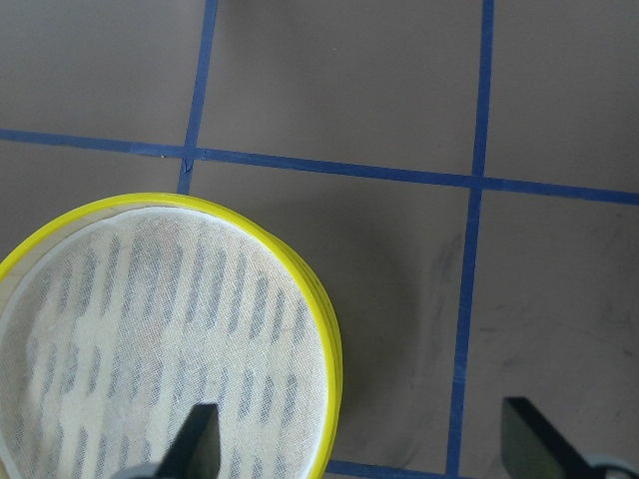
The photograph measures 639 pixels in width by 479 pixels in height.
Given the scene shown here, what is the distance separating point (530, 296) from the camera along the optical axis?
36.8 centimetres

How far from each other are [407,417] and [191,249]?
212 millimetres

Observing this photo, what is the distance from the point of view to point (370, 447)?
1.181ft

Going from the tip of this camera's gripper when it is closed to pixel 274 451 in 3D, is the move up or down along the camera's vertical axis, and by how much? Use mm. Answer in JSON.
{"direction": "down", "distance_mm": 70}

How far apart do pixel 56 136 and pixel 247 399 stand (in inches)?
11.24

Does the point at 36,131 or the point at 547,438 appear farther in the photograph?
the point at 36,131

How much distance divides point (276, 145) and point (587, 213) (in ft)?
0.856

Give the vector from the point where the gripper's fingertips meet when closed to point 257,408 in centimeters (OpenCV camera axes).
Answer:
(-5.3, 4.5, 12.2)

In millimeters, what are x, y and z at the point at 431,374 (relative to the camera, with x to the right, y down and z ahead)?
(84, 109, 364)

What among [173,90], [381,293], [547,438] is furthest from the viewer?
[173,90]

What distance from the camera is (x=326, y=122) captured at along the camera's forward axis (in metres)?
0.389

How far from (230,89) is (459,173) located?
20.7cm

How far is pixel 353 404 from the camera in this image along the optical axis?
0.364 m

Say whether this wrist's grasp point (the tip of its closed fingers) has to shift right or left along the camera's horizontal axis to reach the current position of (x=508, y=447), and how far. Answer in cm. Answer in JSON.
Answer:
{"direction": "right", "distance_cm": 4.5}

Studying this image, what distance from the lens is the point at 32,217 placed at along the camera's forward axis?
38.9 cm

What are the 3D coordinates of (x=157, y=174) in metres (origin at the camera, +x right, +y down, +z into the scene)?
(-0.142, -0.053, 0.389)

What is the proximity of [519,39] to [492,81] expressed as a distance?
1.74 inches

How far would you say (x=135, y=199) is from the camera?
0.864 ft

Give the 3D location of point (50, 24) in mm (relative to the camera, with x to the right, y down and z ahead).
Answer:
(-245, -189, 408)

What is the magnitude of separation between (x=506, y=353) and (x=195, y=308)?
0.791 ft

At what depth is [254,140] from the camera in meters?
0.390

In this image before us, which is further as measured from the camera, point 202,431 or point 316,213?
point 316,213

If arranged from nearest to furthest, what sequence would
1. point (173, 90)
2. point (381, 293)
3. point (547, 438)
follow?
1. point (547, 438)
2. point (381, 293)
3. point (173, 90)

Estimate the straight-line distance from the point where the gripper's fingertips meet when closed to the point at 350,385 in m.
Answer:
0.214

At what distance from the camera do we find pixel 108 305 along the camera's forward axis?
0.292 metres

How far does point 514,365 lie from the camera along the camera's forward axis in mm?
362

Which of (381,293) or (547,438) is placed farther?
(381,293)
